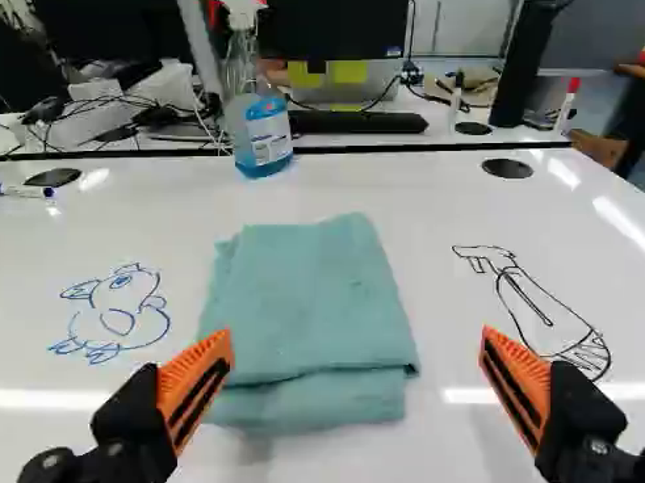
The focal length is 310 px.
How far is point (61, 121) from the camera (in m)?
0.65
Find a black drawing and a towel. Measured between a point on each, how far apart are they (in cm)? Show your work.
Black drawing: at (544, 315), depth ≈ 30.9 cm
Towel: at (308, 302), depth ≈ 30.7 cm
Difference across the image ≈ 23.5 cm
Depth difference = 30.9 − 30.7 = 0.2 cm
Total distance = √(difference across the image² + depth difference²) = √(23.5² + 0.2²) = 23.5 cm
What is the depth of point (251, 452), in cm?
21.7
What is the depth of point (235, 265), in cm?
35.2
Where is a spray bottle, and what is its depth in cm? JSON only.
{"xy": [264, 91], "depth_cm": 50.2}
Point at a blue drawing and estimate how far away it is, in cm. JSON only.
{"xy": [118, 322], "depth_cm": 30.5}
